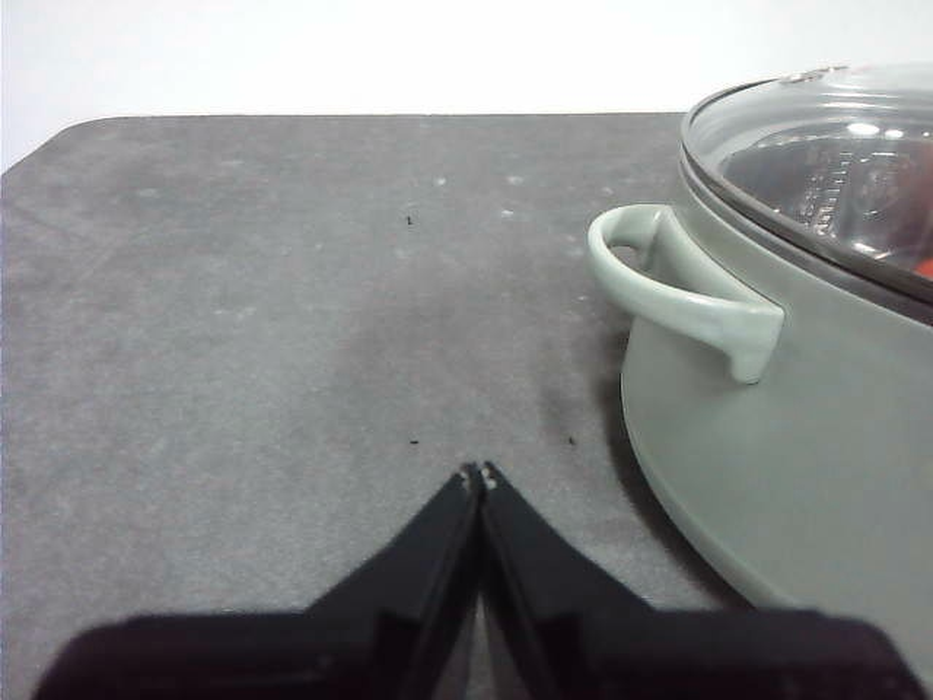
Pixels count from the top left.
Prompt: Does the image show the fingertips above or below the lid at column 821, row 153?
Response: In the image, the fingertips are below the lid at column 821, row 153.

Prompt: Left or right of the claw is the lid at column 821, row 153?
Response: Right, no doubt.

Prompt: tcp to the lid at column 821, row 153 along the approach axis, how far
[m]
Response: That'd be 0.19 metres.

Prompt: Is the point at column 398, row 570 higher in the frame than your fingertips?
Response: No.

